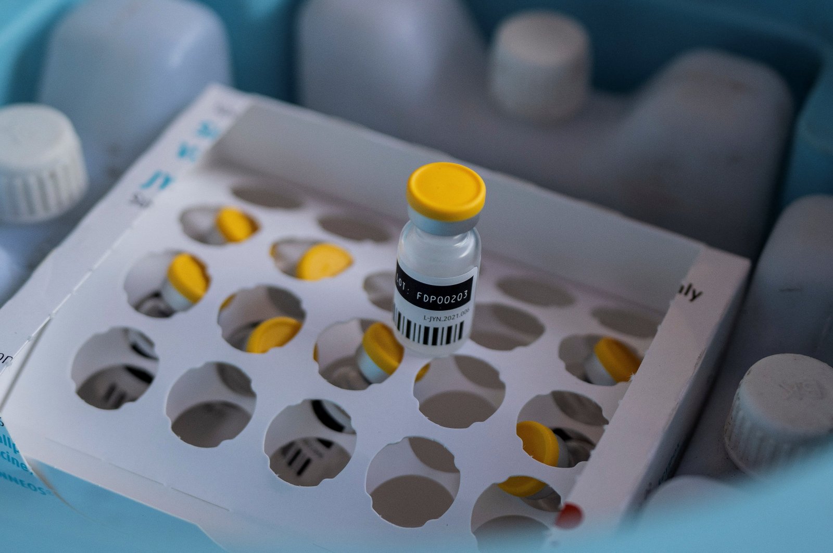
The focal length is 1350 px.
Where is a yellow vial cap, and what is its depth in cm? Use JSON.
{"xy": [445, 191], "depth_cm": 25.1}
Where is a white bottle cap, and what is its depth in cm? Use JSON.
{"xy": [540, 66], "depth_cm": 33.9}
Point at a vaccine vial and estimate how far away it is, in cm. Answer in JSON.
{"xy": [438, 260], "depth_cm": 25.7}
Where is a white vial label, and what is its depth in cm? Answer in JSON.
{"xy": [433, 307], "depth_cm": 26.2}
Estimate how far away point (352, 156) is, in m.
0.30
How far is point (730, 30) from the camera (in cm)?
34.9
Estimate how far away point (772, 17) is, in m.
0.34
